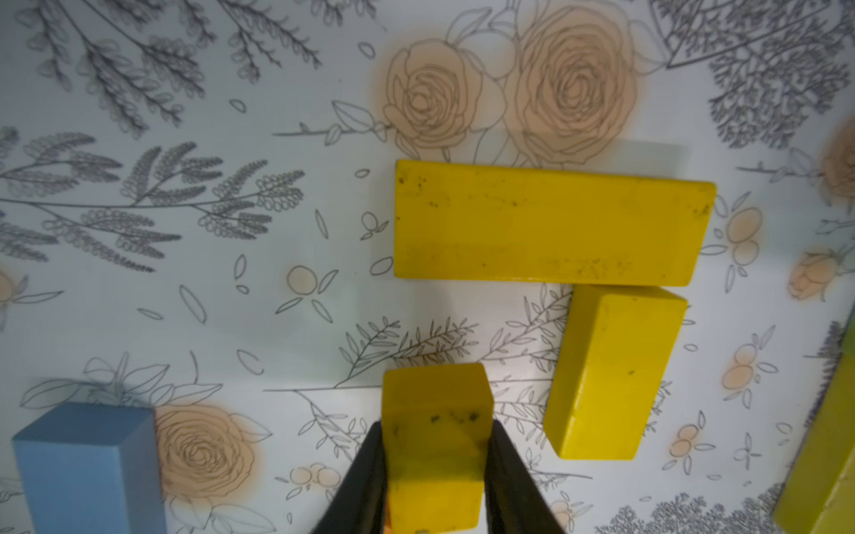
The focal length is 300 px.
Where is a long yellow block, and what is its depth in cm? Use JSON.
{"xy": [437, 401], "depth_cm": 8.1}
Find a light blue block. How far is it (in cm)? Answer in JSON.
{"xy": [87, 449], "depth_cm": 9.0}
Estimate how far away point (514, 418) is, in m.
0.119
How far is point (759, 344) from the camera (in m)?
0.119
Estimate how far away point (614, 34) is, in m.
0.084
